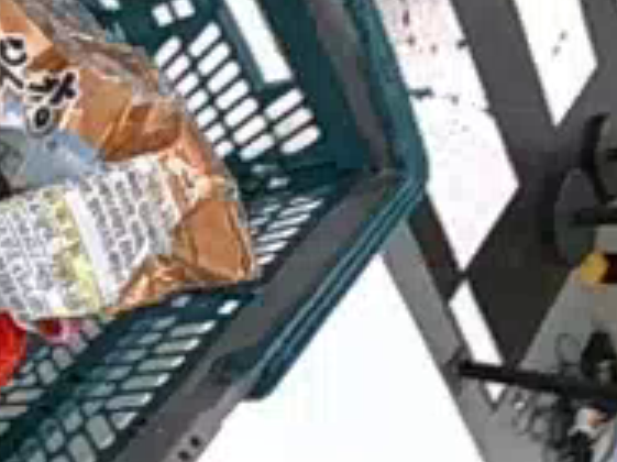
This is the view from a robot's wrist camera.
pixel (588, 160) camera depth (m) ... 2.65
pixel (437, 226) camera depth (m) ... 1.96
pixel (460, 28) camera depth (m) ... 2.02
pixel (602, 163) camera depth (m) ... 2.66
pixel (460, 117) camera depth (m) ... 2.03
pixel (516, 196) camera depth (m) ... 2.28
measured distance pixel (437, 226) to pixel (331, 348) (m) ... 1.49
